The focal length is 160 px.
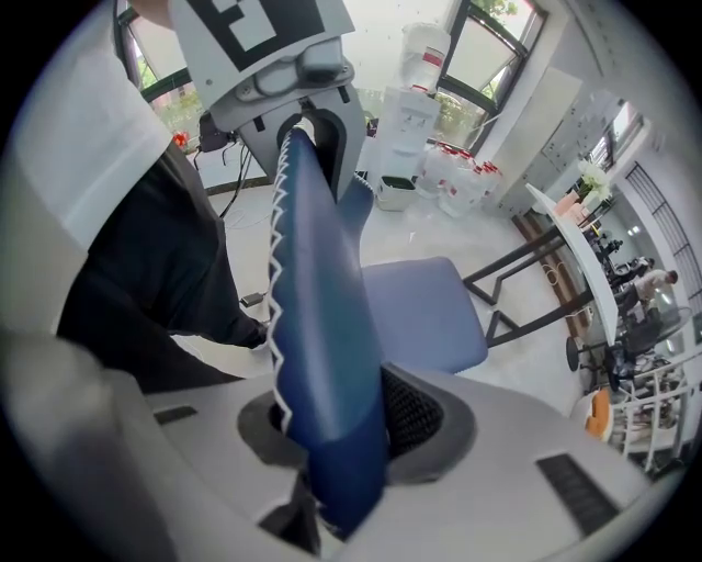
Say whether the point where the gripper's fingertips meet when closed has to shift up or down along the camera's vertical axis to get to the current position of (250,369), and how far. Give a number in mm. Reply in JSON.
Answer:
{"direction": "down", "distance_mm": 406}

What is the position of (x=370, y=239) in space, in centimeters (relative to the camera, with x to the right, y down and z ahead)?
(9.0, -27.8, 114.4)

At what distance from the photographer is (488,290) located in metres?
1.11

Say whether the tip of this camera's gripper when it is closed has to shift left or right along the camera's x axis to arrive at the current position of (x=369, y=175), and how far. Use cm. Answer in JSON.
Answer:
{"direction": "right", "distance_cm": 11.1}

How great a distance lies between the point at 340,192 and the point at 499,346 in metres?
1.39

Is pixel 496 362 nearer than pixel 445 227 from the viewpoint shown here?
Yes

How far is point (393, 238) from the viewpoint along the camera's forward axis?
3.884 ft

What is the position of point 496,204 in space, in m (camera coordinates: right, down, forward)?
(1.610, -0.866, 1.487)

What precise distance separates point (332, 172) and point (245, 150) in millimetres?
1448

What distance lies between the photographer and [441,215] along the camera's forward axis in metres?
1.42

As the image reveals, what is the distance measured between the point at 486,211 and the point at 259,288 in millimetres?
2436

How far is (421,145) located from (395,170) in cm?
27.9

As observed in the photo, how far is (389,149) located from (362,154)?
32.4 centimetres

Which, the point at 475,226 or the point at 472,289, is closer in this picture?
the point at 472,289

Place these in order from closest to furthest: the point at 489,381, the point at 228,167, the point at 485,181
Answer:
the point at 489,381 < the point at 228,167 < the point at 485,181

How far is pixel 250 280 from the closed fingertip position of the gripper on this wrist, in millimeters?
997

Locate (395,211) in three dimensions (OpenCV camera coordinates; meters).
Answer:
(0.320, -0.574, 1.318)

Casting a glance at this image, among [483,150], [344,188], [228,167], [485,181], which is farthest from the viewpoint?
[483,150]

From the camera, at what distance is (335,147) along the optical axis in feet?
0.41

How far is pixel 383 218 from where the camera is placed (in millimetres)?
1264

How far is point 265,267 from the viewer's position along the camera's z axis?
0.93m

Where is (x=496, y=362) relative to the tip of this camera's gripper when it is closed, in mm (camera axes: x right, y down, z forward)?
(947, 513, 746)

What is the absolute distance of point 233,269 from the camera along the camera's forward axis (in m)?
0.89

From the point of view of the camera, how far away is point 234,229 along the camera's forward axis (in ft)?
3.27

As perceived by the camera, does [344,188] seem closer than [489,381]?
Yes

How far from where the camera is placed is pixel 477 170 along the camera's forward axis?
106.5cm

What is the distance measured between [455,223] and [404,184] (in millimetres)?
648
